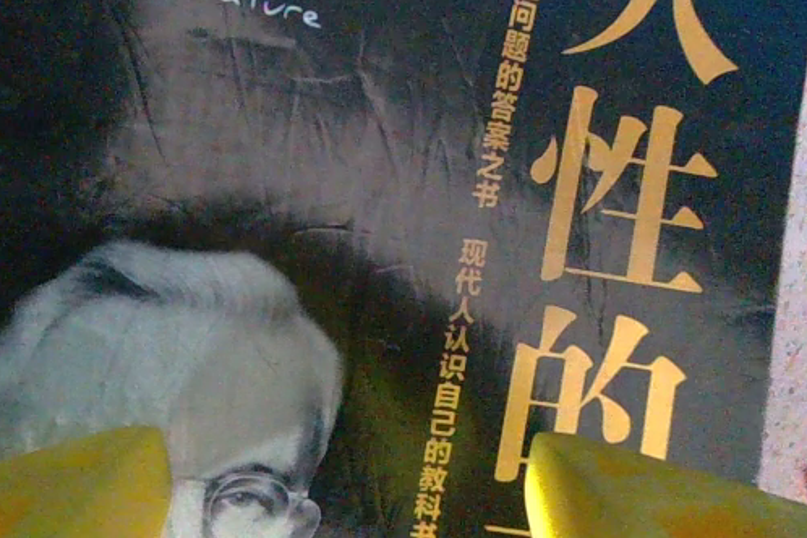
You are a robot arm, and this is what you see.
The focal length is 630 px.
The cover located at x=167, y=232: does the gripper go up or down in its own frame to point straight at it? Up
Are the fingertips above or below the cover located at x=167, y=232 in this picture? Below
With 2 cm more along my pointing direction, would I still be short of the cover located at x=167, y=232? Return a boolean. False
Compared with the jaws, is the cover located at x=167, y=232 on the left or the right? left
